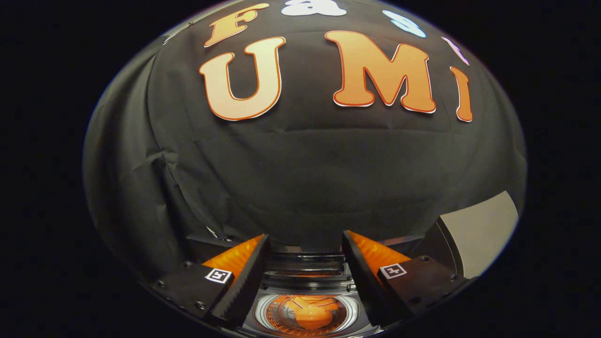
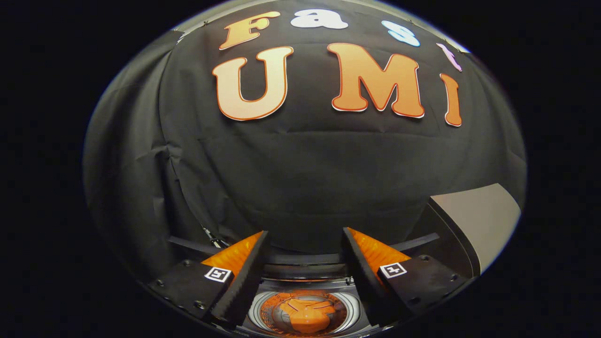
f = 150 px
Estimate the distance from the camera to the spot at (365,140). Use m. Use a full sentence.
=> From the lens, the spot at (365,140) is about 0.506 meters away.
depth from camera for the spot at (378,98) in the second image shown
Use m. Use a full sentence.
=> The spot at (378,98) in the second image shown sits 0.427 meters from the camera.
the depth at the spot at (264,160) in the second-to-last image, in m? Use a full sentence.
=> The camera sees the spot at (264,160) in the second-to-last image at a depth of 0.533 meters.
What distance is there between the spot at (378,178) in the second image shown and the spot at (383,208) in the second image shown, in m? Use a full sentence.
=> The real-world distance between the spot at (378,178) in the second image shown and the spot at (383,208) in the second image shown is approximately 0.188 meters.
